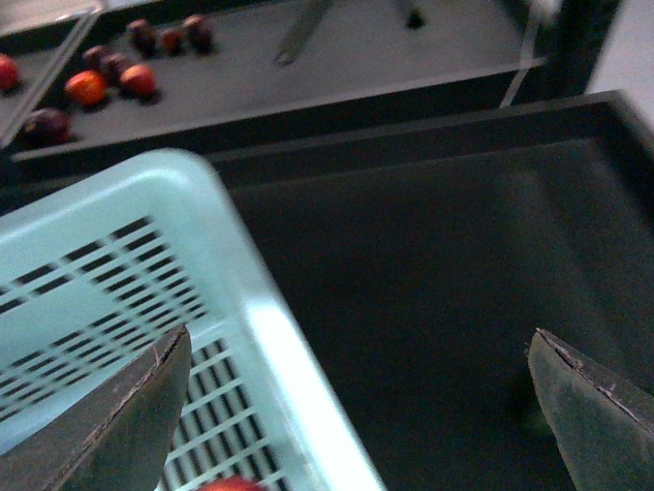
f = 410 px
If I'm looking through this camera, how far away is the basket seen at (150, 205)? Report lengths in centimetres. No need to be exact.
About 24 cm.
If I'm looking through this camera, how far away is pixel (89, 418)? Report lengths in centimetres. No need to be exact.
About 7 cm.
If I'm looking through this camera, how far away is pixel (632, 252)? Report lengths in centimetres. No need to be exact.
About 54 cm.
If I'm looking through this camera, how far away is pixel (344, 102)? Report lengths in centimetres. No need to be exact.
About 75 cm.
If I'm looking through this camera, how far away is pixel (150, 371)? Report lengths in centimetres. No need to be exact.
About 8 cm.
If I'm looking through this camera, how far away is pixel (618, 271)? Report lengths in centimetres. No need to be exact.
About 53 cm.
